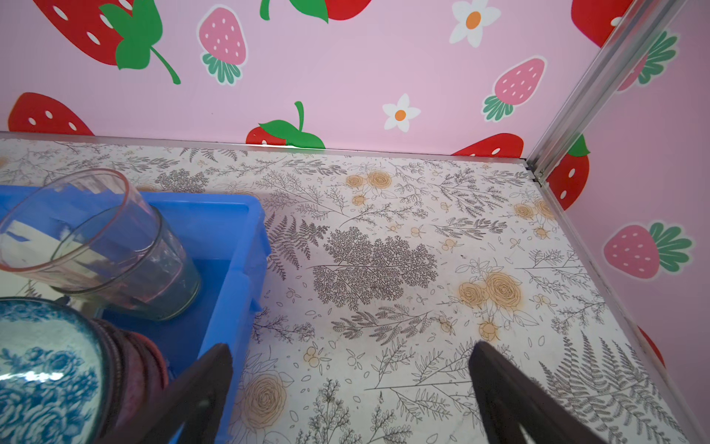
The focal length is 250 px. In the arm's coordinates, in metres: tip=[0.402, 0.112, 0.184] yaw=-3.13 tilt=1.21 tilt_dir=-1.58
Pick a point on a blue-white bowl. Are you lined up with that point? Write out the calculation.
Blue-white bowl: pixel (55, 361)
Where the gripper would land, going straight down: (341, 415)
Error right in the image ≈ -0.184 m
Error up in the image ≈ 0.018 m
Image right, in the arm's axes = (cos(yaw), sin(yaw)) = (cos(-3.13), sin(-3.13)) = (-1.000, -0.012)
Image up, in the arm's axes = (-sin(yaw), cos(yaw)) = (0.012, -1.000)
Move = error right * image right + error up * image up = -0.184 * (-1.000, -0.012) + 0.018 * (0.012, -1.000) = (0.184, -0.016) m
Target = tip + move = (0.402, 0.112) + (0.184, -0.016) = (0.586, 0.096) m
Length of the move = sqrt(0.184^2 + (-0.016)^2) = 0.185 m
Lined up (within 0.02 m)? 0.185 >= 0.02, so no
